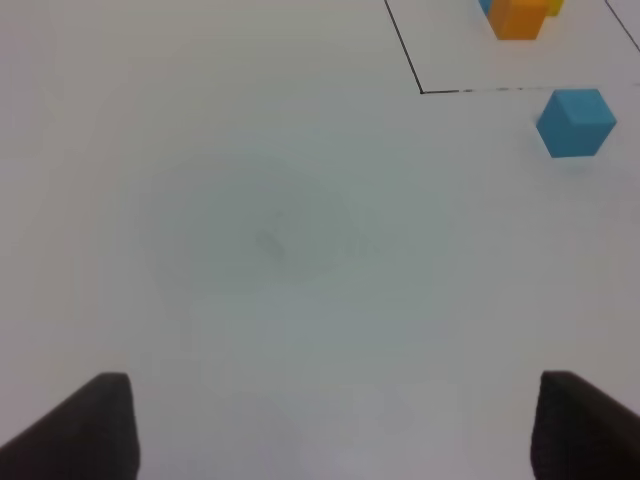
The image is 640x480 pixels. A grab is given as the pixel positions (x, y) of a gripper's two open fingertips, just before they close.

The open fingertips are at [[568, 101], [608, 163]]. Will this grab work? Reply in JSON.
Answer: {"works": true}

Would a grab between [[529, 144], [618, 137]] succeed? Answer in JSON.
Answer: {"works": true}

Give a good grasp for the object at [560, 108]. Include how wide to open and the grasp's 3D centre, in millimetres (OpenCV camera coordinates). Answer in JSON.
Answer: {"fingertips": [[522, 140], [619, 134]], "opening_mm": 86, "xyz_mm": [202, -88, 501]}

